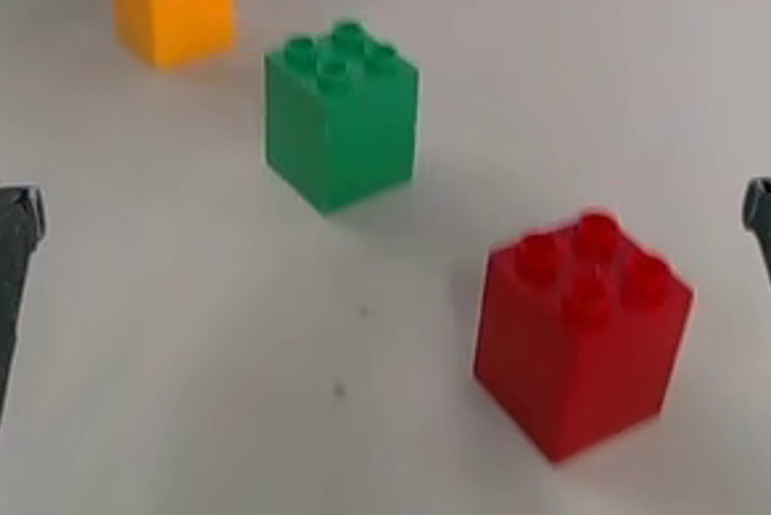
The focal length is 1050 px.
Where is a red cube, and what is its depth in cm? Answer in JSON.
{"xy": [587, 310], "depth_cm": 21.5}
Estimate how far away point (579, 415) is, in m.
0.226
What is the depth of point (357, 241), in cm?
29.5
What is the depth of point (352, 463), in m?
0.230
